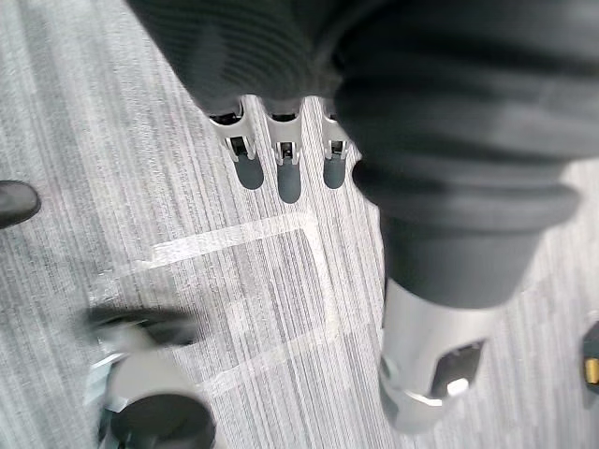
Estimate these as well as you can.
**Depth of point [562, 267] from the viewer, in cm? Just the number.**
123.0

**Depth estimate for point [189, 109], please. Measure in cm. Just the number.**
52.7

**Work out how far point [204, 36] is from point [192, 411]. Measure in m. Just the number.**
0.337

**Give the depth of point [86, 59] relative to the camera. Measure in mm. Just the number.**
461

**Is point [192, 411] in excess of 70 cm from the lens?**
No

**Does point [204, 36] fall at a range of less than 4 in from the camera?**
Yes

